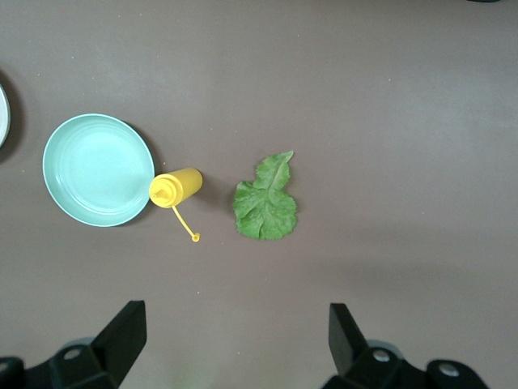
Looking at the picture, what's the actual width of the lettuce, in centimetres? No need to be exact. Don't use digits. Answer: Ten centimetres.
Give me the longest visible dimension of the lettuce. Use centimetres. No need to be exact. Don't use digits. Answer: Fourteen centimetres.
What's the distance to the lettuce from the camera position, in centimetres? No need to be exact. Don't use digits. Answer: Fifty-six centimetres.
